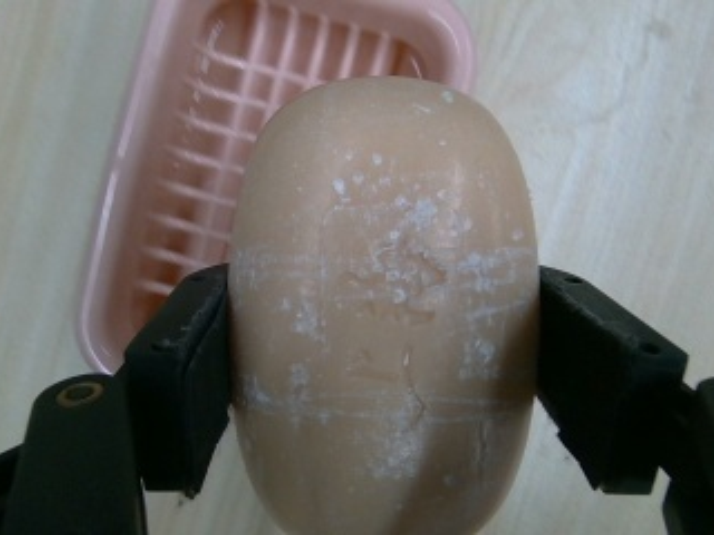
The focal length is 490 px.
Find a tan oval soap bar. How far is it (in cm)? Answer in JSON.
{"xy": [384, 266], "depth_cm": 7.5}
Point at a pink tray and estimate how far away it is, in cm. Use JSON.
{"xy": [233, 54], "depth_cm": 13.9}
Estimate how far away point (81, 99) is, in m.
0.154
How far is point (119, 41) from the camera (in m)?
0.153
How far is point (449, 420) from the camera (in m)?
0.077
